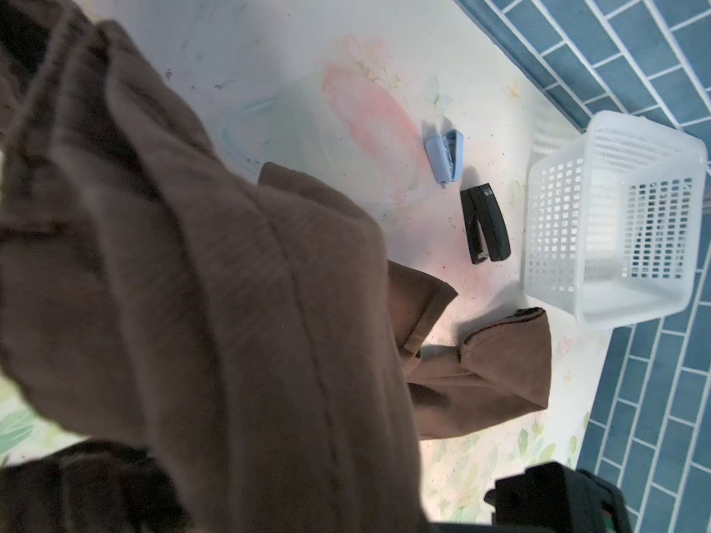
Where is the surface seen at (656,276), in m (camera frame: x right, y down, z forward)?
(0.558, 0.019, 0.577)

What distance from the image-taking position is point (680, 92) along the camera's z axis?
478mm

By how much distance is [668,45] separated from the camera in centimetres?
42.6

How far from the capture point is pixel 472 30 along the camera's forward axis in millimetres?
442

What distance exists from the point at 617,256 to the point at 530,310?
284 millimetres

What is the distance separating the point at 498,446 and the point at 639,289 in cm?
39.5

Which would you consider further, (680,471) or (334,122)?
(680,471)

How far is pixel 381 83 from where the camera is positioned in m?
0.379

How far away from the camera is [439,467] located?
1.454ft

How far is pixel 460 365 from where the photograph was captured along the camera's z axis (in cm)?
43.5

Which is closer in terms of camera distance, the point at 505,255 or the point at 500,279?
the point at 505,255

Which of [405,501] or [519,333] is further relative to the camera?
[519,333]

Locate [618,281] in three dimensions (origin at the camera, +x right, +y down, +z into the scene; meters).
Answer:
(0.527, 0.030, 0.618)

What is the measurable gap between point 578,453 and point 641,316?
1.318 feet

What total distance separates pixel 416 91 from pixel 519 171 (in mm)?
219

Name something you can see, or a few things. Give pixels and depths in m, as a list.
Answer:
- black stapler (485, 223): 0.422 m
- white basket (548, 231): 0.458 m

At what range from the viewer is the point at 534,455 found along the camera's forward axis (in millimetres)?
561

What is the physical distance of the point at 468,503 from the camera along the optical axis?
1.568 ft
